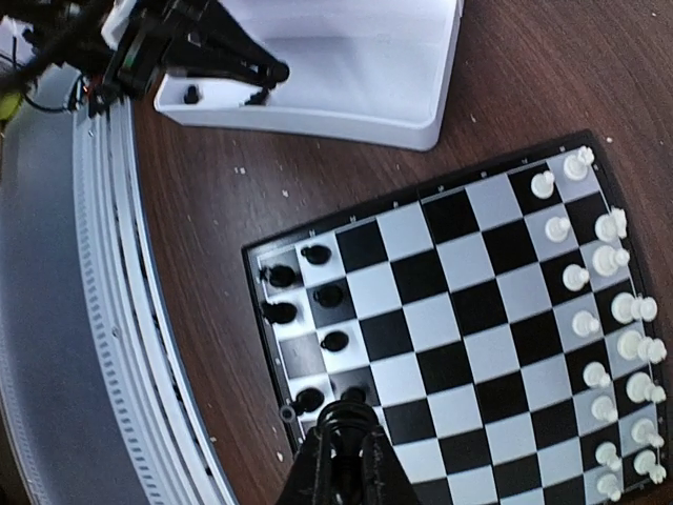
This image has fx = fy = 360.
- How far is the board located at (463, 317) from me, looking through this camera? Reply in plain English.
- Looks like 21.9 cm.
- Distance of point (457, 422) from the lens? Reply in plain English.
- The depth is 21.0 cm.
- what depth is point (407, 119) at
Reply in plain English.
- The depth is 26.1 cm.
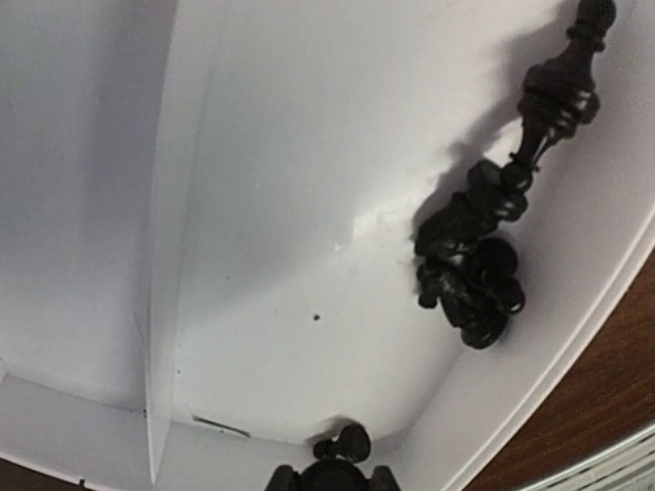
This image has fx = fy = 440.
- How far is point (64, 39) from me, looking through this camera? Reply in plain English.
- Looks like 8.9 cm.
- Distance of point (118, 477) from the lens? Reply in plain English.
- The depth is 13.7 cm.
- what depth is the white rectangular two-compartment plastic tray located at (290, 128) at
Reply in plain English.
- The depth is 10.6 cm.
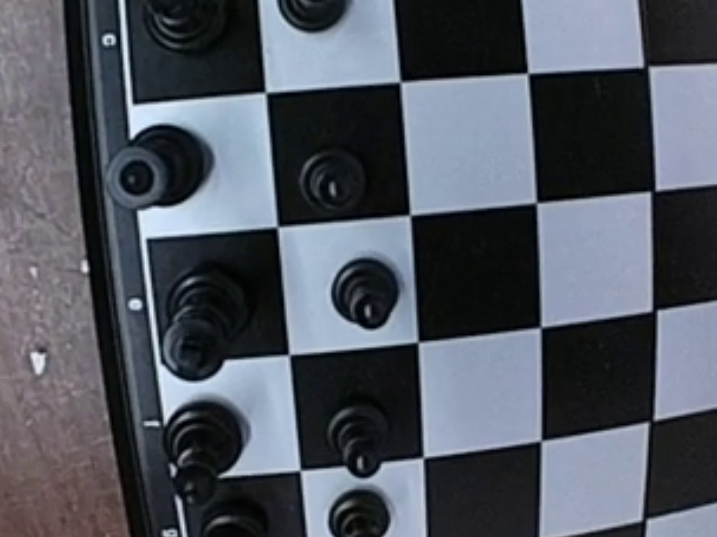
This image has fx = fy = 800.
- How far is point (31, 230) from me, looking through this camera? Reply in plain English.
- Looks like 19.9 cm.
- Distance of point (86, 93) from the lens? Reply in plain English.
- The depth is 17.8 cm.
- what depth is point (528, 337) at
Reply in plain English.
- The depth is 20.0 cm.
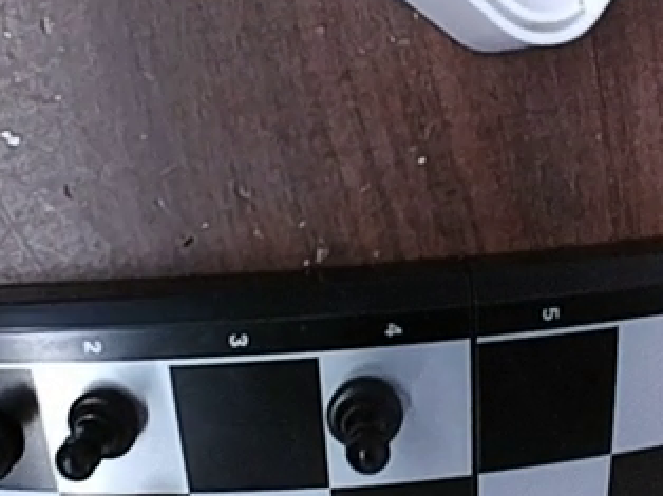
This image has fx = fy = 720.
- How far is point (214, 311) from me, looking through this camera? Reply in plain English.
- Looks like 14.5 cm.
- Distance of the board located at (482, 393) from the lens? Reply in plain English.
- The depth is 14.9 cm.
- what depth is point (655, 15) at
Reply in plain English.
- The depth is 14.8 cm.
